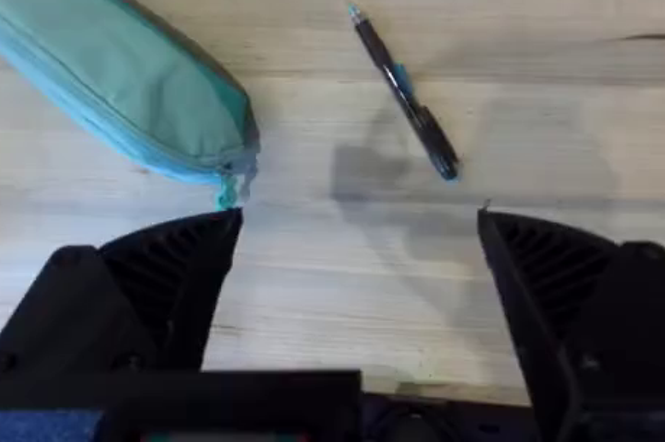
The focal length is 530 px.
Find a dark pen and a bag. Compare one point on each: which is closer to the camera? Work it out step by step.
Dark pen: pixel (402, 93), depth ≈ 37.5 cm
Bag: pixel (74, 45), depth ≈ 31.7 cm
Comparison: 31.7 < 37.5
Closer to the camera: bag
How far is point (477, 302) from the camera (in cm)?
40.0
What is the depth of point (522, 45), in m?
0.368
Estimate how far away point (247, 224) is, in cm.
41.2
